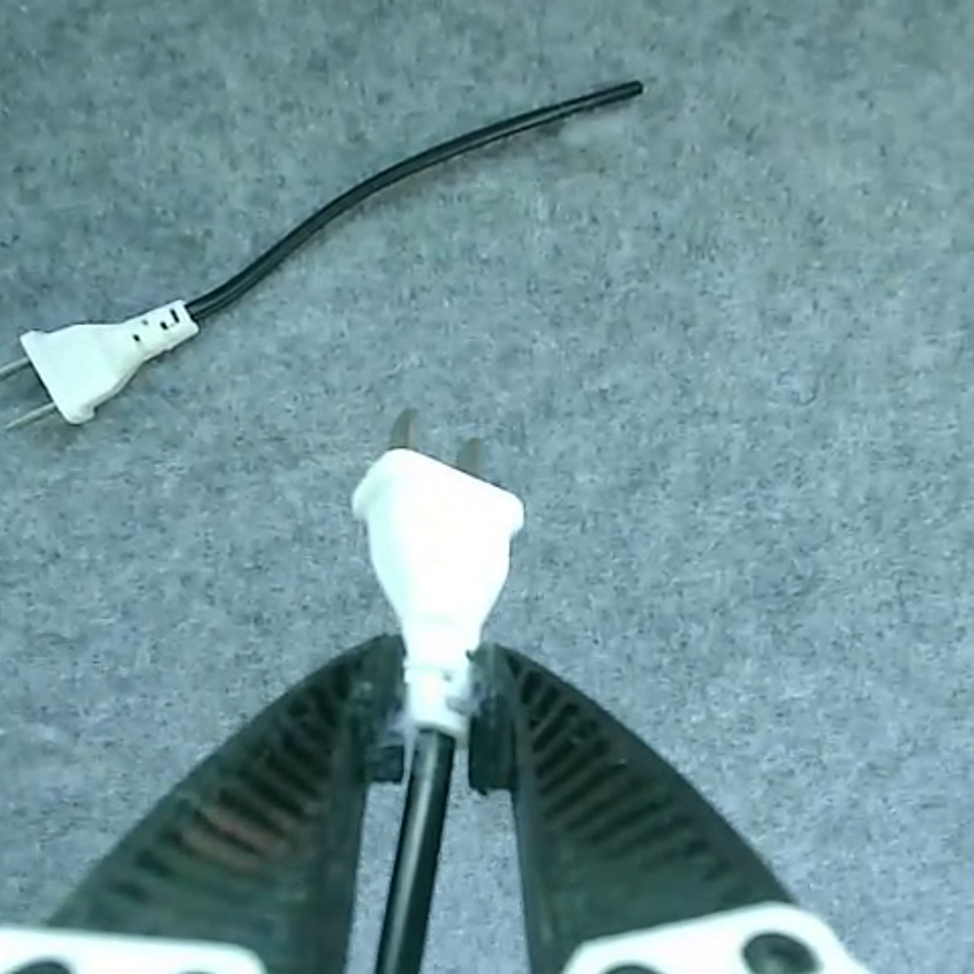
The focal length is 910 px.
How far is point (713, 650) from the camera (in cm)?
25.8
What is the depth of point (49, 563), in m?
0.23
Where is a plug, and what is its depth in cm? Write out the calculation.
Pixel: (84, 364)
Edge pixels: (82, 324), (99, 404)
Size in pixels = sqrt((99 - 82)^2 + (404 - 324)^2) = 82 px
True size ≈ 1.9 cm
Distance = focal length * true size / size in pixels = 910 * 1.9 / 82 = 21.1 cm
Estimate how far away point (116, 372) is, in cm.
22.1
